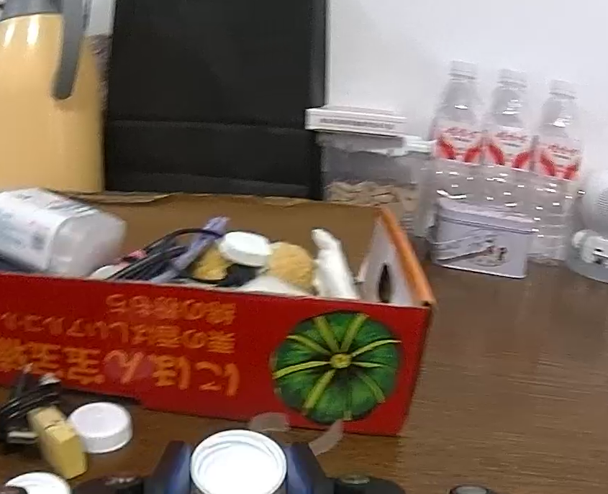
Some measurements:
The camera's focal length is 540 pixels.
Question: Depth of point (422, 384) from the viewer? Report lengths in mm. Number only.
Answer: 310

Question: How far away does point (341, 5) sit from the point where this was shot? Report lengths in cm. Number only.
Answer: 63.9

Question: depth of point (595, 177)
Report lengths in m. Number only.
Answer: 0.586

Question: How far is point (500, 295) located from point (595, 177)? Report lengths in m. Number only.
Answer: 0.241

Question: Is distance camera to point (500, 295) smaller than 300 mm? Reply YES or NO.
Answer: NO.

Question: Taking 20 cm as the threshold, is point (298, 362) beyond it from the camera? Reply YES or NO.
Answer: YES.

